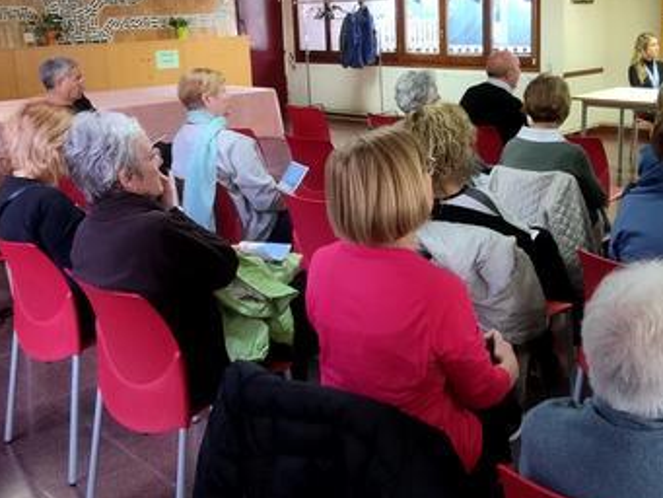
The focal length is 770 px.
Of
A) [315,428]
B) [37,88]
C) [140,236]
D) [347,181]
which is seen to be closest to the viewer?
[315,428]

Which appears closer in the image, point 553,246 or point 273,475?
point 273,475

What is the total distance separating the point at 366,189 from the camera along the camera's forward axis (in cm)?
153

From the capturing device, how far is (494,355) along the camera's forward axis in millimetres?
1753

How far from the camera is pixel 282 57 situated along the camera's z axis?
1098 centimetres

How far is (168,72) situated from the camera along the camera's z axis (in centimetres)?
910

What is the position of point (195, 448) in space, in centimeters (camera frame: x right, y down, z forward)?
(-44, 66, 275)

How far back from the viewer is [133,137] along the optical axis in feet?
6.93

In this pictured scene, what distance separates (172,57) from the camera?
9040mm

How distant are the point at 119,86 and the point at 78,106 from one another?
4.41 meters

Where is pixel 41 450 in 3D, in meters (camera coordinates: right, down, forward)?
(-0.97, 0.68, 2.88)

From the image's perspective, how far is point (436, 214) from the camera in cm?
215

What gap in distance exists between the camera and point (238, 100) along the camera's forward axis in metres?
6.62

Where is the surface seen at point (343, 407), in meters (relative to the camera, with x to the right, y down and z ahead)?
(0.03, 0.25, 1.25)

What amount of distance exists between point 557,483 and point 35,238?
201 centimetres

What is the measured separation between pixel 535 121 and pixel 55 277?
1823 mm

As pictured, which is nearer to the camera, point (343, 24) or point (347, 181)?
point (347, 181)

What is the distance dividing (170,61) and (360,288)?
8.07 metres

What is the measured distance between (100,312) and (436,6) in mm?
7835

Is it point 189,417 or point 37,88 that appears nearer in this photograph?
point 189,417

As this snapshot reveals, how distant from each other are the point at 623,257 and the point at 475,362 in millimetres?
885

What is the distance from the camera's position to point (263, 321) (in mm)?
2188

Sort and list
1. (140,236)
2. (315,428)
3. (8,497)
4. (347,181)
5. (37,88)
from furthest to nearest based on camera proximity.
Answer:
(37,88)
(8,497)
(140,236)
(347,181)
(315,428)
